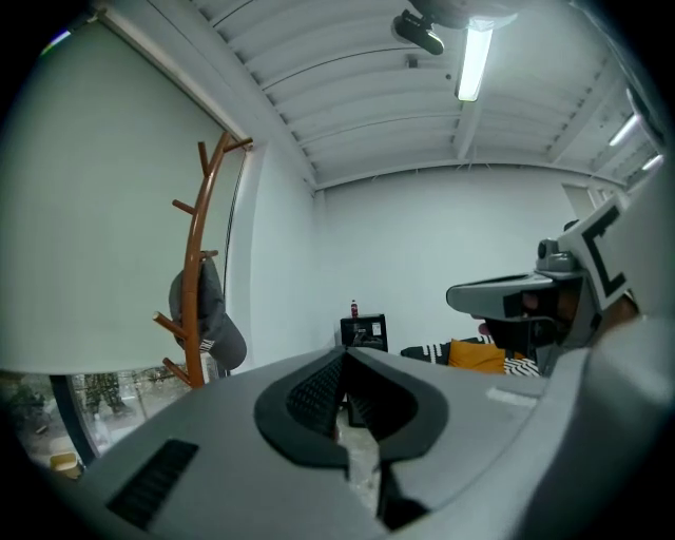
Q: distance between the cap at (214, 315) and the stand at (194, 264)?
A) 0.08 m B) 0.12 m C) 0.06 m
B
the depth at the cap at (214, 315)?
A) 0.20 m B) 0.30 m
B
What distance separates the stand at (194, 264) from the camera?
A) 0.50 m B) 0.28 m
B
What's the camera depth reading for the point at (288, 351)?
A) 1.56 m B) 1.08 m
B
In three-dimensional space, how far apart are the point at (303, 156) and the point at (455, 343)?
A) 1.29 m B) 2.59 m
B
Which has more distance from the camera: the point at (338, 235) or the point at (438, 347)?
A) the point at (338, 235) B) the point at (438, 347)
A
